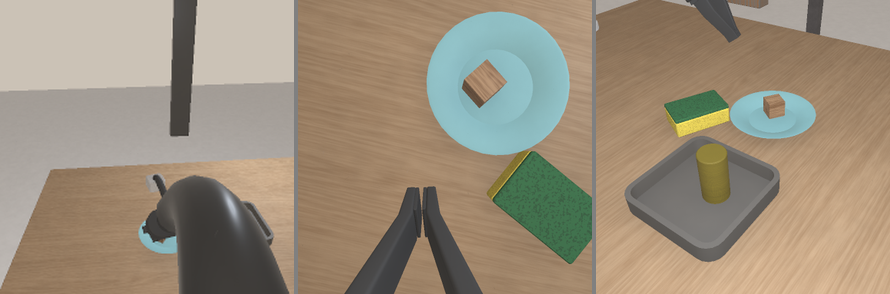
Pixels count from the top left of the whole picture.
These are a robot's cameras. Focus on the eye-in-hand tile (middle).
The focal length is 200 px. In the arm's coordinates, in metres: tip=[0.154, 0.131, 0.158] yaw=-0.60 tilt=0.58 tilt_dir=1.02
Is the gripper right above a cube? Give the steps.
Cube: pixel (483, 83)
Where the gripper would land: (434, 174)
Error right in the picture ≈ 0.050 m
Error up in the picture ≈ 0.088 m
Picture right, in the arm's axes = (cos(yaw), sin(yaw)) = (cos(-0.60), sin(-0.60)) = (0.825, -0.565)
Picture up, in the arm's axes = (-sin(yaw), cos(yaw)) = (0.565, 0.825)
Move = error right × picture right + error up × picture up = 0.050 × (0.825, -0.565) + 0.088 × (0.565, 0.825) = (0.091, 0.044) m
New position = tip + move = (0.154, 0.131) + (0.091, 0.044) = (0.245, 0.175) m
Length of the move = √(0.091² + 0.044²) = 0.101 m
Lined up (within 0.02 m)? 0.101 ≥ 0.02, so no
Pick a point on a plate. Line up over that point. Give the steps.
Plate: pixel (518, 99)
Where the gripper would land: (434, 174)
Error right in the picture ≈ 0.094 m
Error up in the picture ≈ 0.079 m
Picture right, in the arm's axes = (cos(yaw), sin(yaw)) = (cos(-0.60), sin(-0.60)) = (0.825, -0.565)
Picture up, in the arm's axes = (-sin(yaw), cos(yaw)) = (0.565, 0.825)
Move = error right × picture right + error up × picture up = 0.094 × (0.825, -0.565) + 0.079 × (0.565, 0.825) = (0.122, 0.012) m
New position = tip + move = (0.154, 0.131) + (0.122, 0.012) = (0.276, 0.143) m
Length of the move = √(0.122² + 0.012²) = 0.123 m
Lined up before the move (within 0.02 m)? 0.123 ≥ 0.02, so no
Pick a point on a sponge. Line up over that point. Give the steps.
Sponge: pixel (548, 204)
Where the gripper would land: (434, 174)
Error right in the picture ≈ 0.107 m
Error up in the picture ≈ -0.027 m
Picture right, in the arm's axes = (cos(yaw), sin(yaw)) = (cos(-0.60), sin(-0.60)) = (0.825, -0.565)
Picture up, in the arm's axes = (-sin(yaw), cos(yaw)) = (0.565, 0.825)
Move = error right × picture right + error up × picture up = 0.107 × (0.825, -0.565) + (-0.027) × (0.565, 0.825) = (0.073, -0.083) m
New position = tip + move = (0.154, 0.131) + (0.073, -0.083) = (0.227, 0.048) m
Length of the move = √(0.073² + (-0.083)²) = 0.111 m
Lined up before the move (within 0.02 m)? 0.111 ≥ 0.02, so no
